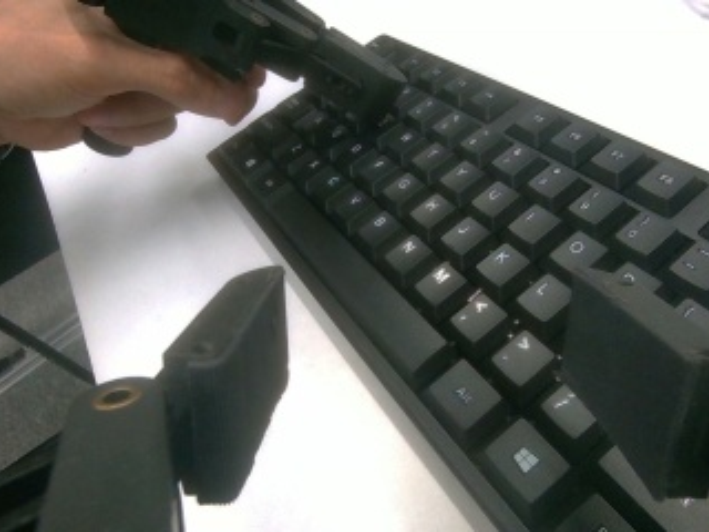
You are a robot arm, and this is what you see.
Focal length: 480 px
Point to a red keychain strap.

I can't answer that: there isn't a red keychain strap in the photo.

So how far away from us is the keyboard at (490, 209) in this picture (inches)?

6.8 inches.

